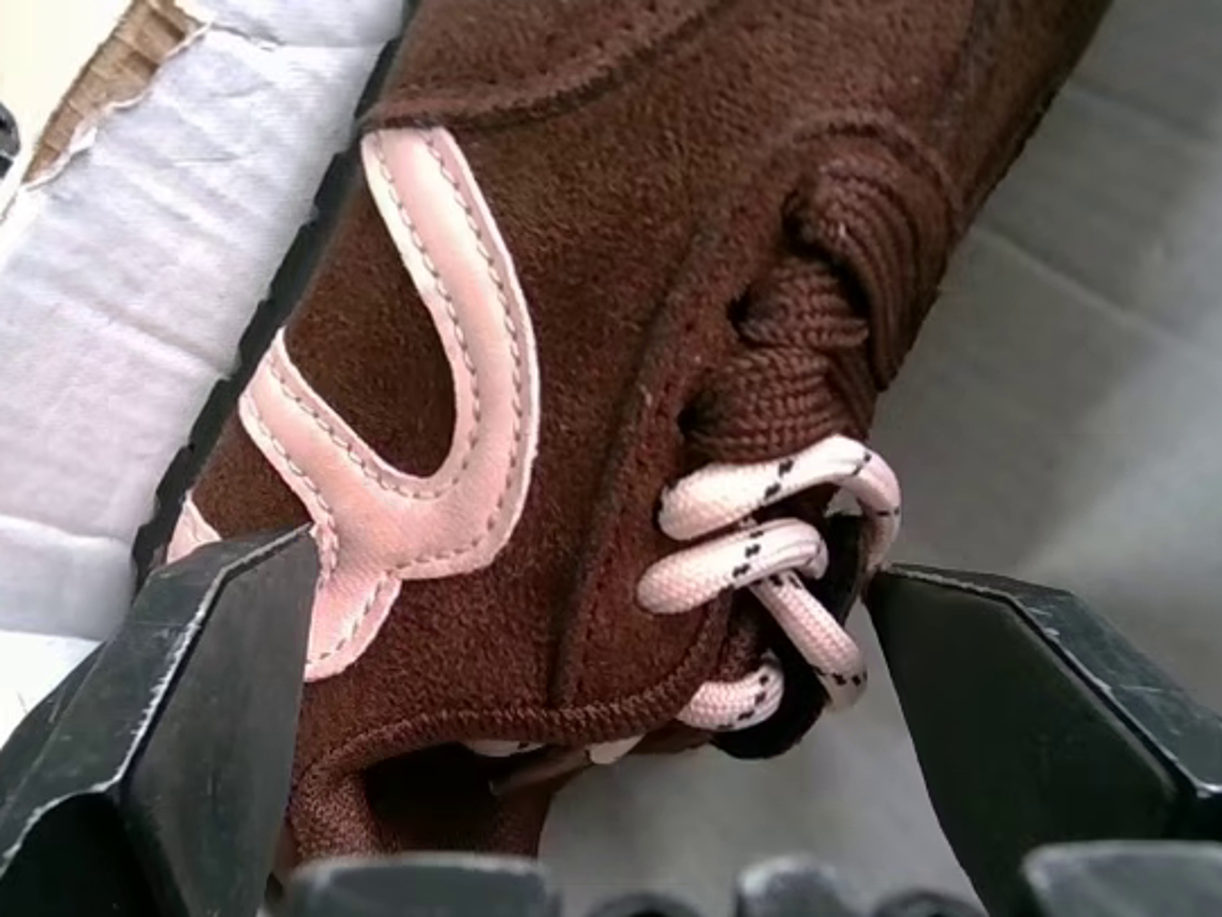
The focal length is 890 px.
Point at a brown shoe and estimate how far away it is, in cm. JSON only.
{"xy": [559, 405], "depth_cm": 10.0}
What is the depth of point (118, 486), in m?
0.151
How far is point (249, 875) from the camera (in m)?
0.072
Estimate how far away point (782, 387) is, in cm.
9.5
